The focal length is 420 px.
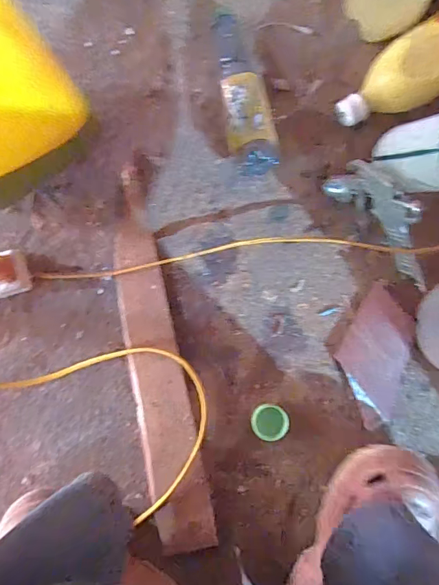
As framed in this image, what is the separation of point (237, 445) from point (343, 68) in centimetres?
49.9

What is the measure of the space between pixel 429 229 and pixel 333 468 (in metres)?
0.333

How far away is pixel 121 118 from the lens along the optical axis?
0.526 metres

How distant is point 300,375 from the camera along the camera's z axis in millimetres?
528

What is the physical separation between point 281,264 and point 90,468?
349mm

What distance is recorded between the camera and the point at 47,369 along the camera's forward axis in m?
0.518

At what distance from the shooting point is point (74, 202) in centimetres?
52.2

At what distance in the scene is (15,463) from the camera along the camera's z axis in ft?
1.664

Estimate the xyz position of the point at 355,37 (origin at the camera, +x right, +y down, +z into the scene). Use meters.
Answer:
(0.173, -0.325, 0.530)

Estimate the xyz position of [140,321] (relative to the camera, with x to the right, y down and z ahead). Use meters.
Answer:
(-0.098, 0.037, 0.517)

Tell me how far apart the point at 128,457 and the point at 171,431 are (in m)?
0.066

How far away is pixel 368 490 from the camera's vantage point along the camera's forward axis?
45.7 centimetres

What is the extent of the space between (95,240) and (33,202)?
9.0 cm

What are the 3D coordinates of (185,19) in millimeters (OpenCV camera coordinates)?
(-44, -353, 536)

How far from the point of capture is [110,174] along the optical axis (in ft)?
1.714

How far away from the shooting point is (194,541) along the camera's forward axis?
0.507 meters

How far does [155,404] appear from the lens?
51.3cm

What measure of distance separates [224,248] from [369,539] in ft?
1.148
